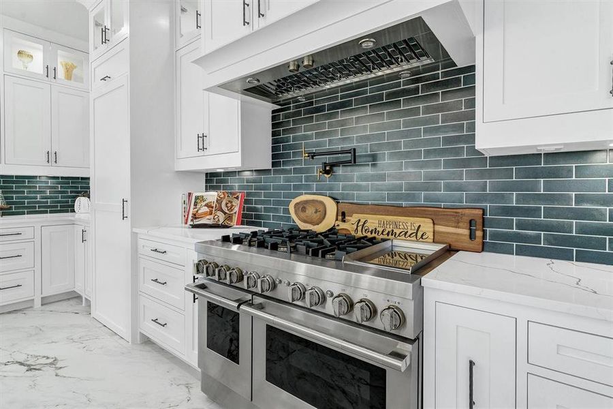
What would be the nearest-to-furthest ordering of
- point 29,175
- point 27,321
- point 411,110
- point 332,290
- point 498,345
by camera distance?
point 498,345, point 332,290, point 411,110, point 27,321, point 29,175

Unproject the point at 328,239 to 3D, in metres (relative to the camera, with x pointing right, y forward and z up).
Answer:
(0.12, 1.75, -0.18)

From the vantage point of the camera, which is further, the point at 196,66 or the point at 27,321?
the point at 27,321

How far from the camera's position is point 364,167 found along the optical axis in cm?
202

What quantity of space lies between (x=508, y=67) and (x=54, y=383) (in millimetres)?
3017

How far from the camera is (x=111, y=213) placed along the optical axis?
2.83 m

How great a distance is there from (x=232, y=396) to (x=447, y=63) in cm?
206

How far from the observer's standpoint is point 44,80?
370 centimetres

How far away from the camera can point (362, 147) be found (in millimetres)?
2020

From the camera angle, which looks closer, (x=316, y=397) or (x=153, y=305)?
(x=316, y=397)

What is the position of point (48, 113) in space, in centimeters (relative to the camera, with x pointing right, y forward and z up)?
(-287, 373, 101)

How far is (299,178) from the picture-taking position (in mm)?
2334

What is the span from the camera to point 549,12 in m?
1.15

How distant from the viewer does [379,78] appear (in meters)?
1.92

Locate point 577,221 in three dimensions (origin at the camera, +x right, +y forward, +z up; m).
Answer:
(1.14, 1.40, -0.07)

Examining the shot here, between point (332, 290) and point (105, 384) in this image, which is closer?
point (332, 290)

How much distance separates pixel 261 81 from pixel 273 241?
93 centimetres

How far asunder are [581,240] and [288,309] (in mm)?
1270

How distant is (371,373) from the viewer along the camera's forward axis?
1240 mm

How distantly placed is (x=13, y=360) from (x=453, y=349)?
9.84 ft

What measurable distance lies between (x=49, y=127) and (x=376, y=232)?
389cm

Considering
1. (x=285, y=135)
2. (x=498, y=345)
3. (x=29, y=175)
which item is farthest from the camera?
(x=29, y=175)

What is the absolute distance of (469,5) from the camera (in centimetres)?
122
